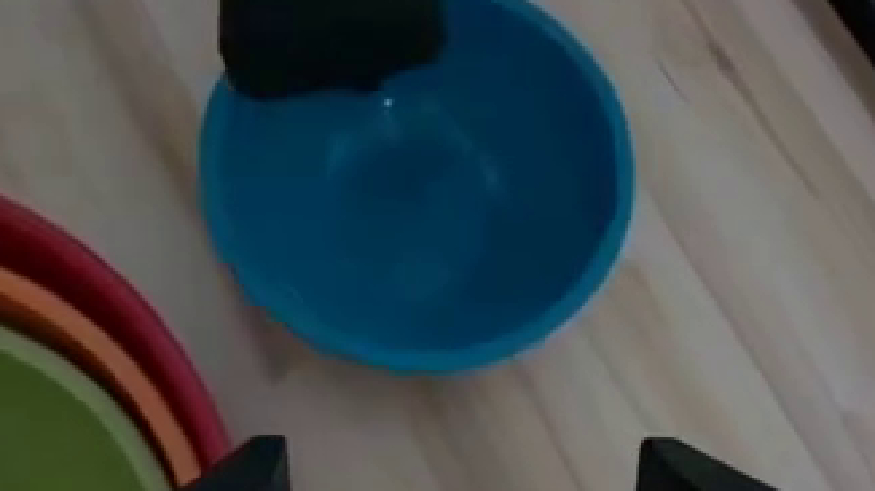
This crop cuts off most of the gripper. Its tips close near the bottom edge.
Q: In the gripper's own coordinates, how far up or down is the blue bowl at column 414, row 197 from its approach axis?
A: 2.5 cm down
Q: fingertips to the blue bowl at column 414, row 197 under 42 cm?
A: yes
